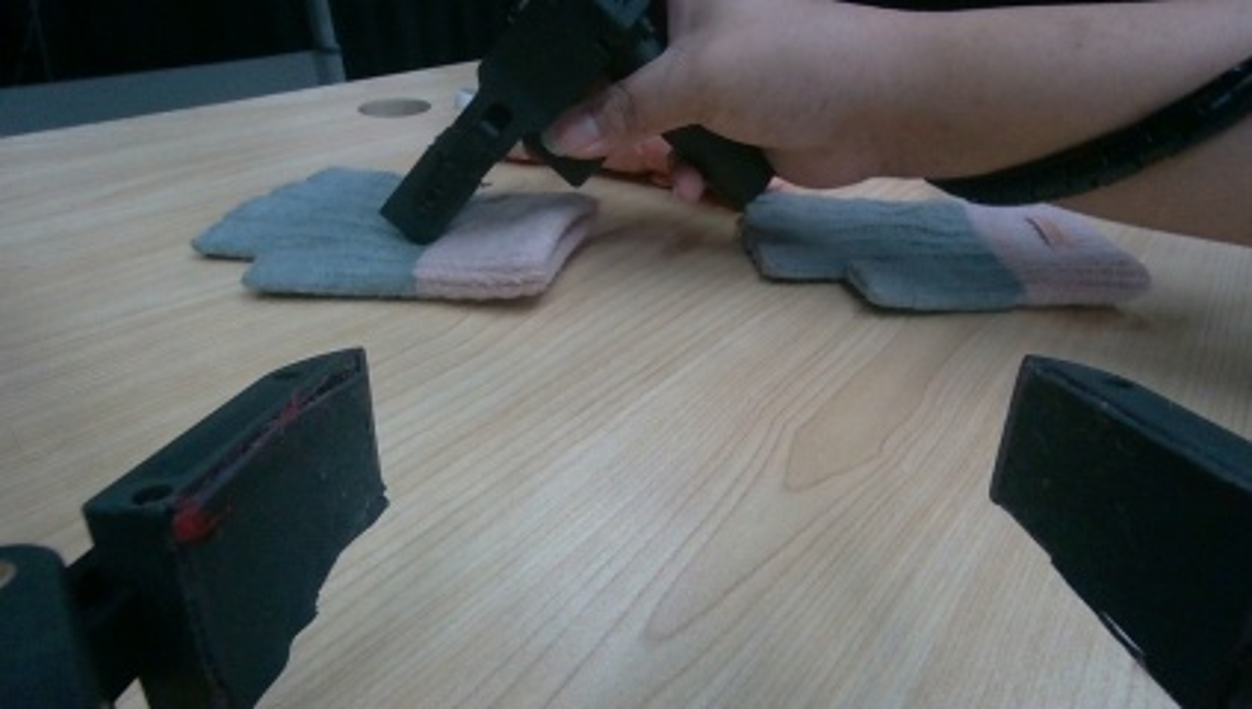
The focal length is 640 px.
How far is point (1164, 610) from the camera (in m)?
0.066
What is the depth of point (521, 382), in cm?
20.7
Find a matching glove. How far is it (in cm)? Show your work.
Location: (913, 252)
Endpoints: (744, 241), (1147, 269)
Apparent size = √((1147 - 744)² + (269 - 241)²) = 404 px
Actual size ≈ 16.4 cm
Depth = focal length × actual size / apparent size = 640 × 16.4 / 404 = 26.0 cm
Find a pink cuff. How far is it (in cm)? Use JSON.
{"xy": [500, 246], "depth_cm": 24.7}
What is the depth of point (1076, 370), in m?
0.081
